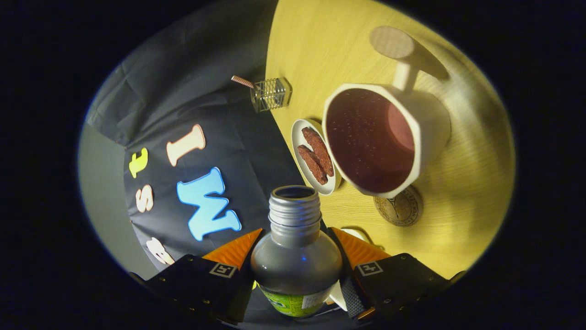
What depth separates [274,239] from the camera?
0.287ft

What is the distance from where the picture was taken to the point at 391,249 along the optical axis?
0.207 m

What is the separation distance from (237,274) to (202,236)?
660 millimetres

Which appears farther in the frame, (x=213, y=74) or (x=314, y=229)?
(x=213, y=74)

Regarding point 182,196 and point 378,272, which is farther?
point 182,196

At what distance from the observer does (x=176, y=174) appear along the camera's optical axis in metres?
0.583

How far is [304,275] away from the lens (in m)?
0.068

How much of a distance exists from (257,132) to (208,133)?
0.867 feet

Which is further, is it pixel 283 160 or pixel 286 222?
pixel 283 160

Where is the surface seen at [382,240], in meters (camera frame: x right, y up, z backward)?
(0.167, -0.155, -0.229)

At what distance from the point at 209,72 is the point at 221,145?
18.71 inches

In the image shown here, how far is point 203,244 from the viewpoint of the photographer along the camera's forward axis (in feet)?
1.659

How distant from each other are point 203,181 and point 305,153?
0.494 m

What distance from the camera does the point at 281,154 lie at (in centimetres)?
63.8

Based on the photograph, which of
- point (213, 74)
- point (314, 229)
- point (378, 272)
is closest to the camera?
point (378, 272)

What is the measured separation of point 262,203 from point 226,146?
1.114ft

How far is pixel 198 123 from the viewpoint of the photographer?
65.8 centimetres

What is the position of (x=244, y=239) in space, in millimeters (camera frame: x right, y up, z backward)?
(-44, -66, -109)

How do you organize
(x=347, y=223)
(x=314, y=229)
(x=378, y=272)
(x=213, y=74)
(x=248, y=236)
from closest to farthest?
(x=378, y=272), (x=314, y=229), (x=248, y=236), (x=347, y=223), (x=213, y=74)

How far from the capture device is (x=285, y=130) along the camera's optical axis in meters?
0.529

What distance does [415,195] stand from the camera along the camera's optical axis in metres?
0.137

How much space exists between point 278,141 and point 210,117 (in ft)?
1.407

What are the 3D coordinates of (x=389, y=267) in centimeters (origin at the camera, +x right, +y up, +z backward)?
(5.3, -6.3, -5.5)
